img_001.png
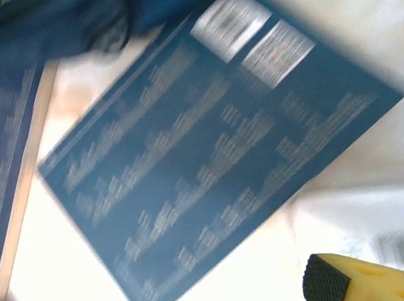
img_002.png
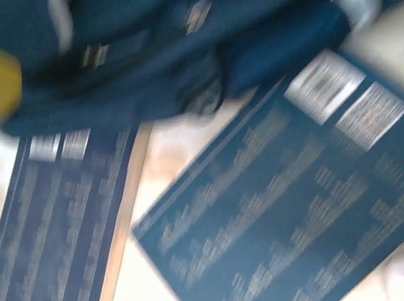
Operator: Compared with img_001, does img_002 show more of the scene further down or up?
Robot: up
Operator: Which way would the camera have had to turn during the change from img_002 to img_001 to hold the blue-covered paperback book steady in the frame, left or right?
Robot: left
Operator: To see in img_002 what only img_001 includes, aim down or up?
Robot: down
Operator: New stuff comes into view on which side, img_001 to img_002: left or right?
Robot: left
